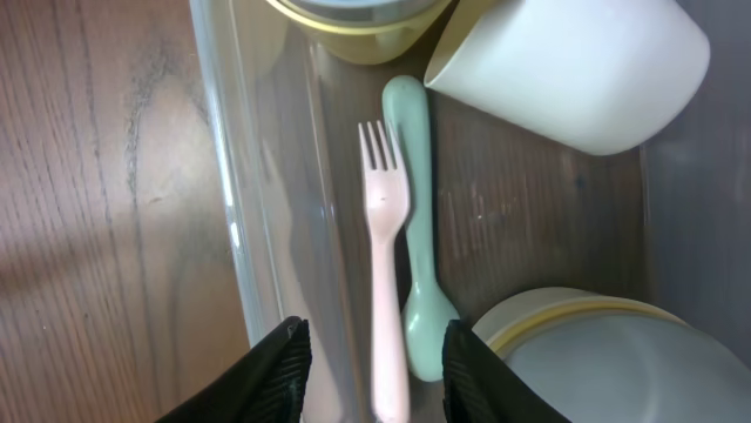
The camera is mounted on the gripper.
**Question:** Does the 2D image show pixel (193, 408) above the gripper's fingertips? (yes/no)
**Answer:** No

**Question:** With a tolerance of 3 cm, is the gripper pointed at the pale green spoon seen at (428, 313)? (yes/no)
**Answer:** No

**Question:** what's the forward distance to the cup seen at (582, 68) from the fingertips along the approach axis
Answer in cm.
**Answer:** 6.4 cm

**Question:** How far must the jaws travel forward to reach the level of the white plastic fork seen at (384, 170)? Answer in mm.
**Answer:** 107 mm

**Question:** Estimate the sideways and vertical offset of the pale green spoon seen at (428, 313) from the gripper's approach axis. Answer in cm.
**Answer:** 2.9 cm to the right, 6.1 cm down

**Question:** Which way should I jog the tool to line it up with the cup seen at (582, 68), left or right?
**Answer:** Right

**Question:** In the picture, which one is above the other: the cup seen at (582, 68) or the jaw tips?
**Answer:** The cup seen at (582, 68)

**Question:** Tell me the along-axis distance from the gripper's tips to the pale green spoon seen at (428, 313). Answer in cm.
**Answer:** 8.7 cm

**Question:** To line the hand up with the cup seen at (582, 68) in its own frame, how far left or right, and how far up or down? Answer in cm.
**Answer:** 7.0 cm to the right, 6.2 cm up

